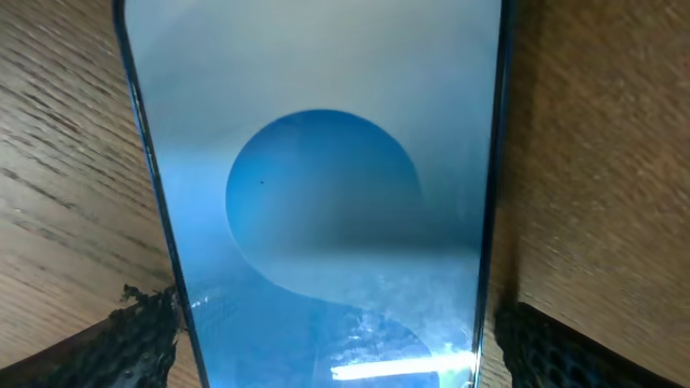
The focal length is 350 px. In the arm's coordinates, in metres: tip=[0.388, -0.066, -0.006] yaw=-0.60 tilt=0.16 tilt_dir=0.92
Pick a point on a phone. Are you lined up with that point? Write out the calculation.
Phone: at (335, 350)
Where the gripper would land: (342, 318)
Offset right in the image ≈ -0.002 m
Offset up in the image ≈ -0.009 m
Image right, in the arm's axes = (cos(yaw), sin(yaw)) = (cos(-0.60), sin(-0.60)) = (0.825, -0.565)
Image up, in the arm's axes = (-sin(yaw), cos(yaw)) = (0.565, 0.825)
Move = offset right × image right + offset up × image up = -0.002 × (0.825, -0.565) + (-0.009) × (0.565, 0.825) = (-0.007, -0.006) m
Target = tip + move = (0.388, -0.066) + (-0.007, -0.006) = (0.381, -0.072) m
Distance to move = √((-0.007)² + (-0.006)²) = 0.009 m
Lined up (within 0.02 m)? 0.009 < 0.02, so yes
